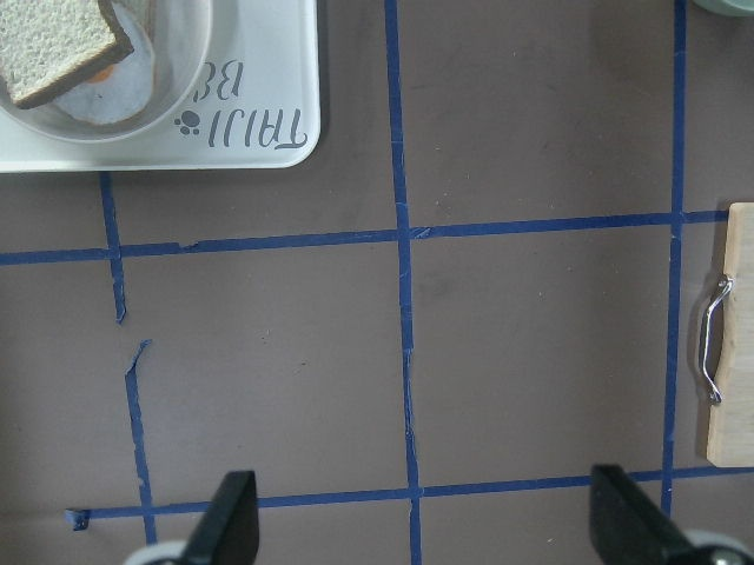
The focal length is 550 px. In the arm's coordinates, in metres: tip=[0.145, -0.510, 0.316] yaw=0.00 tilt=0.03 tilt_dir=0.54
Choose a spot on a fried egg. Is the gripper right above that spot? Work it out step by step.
Fried egg: pixel (116, 93)
Where the gripper would land: (384, 314)
Gap right in the picture ≈ -0.211 m
Gap up in the picture ≈ 0.186 m
Picture right, in the arm's axes = (cos(yaw), sin(yaw)) = (cos(0.00), sin(0.00)) = (1.000, 0.000)
Picture up, in the arm's axes = (-sin(yaw), cos(yaw)) = (0.000, 1.000)
Move = gap right * picture right + gap up * picture up = -0.211 * (1.000, 0.000) + 0.186 * (0.000, 1.000) = (-0.211, 0.186) m
Target = tip + move = (0.145, -0.510) + (-0.211, 0.186) = (-0.066, -0.324) m
Distance to move = sqrt((-0.211)^2 + 0.186^2) = 0.281 m
Lined up (within 0.02 m)? 0.281 >= 0.02, so no
